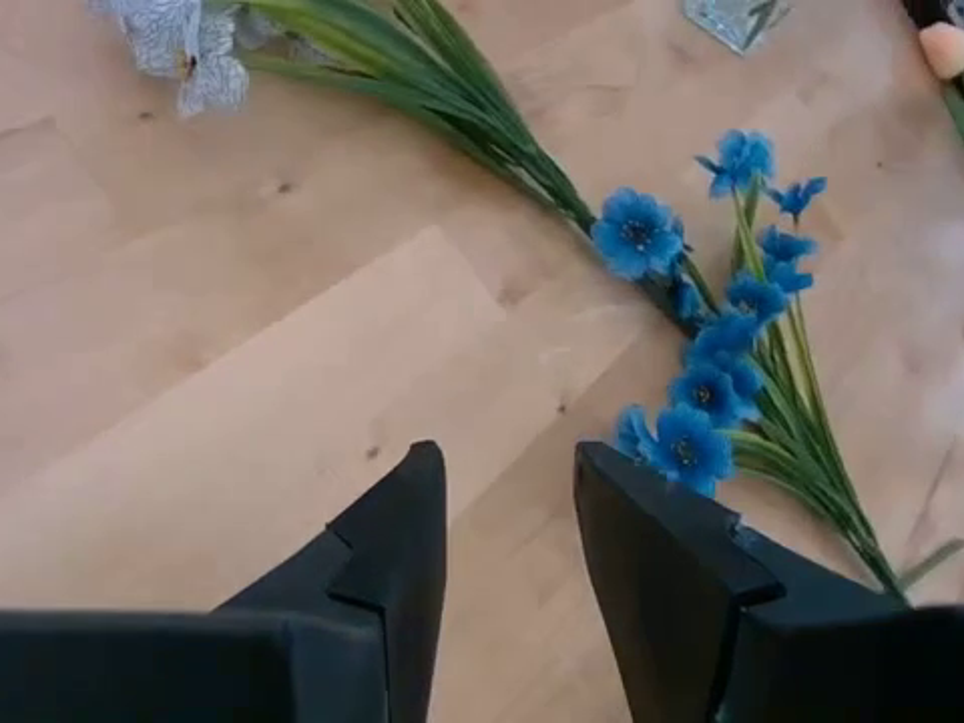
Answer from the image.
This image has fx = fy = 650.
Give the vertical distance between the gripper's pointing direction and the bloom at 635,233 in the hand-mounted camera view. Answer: up: 14 millimeters
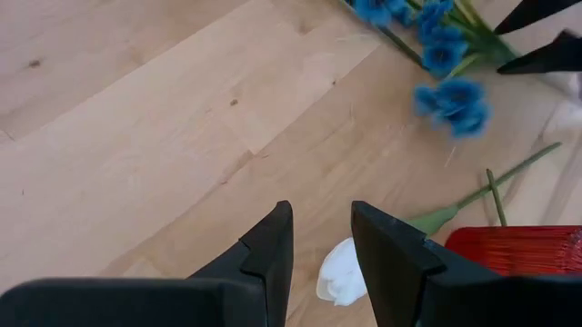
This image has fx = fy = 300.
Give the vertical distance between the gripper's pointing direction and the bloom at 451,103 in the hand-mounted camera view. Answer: up: 20 millimeters
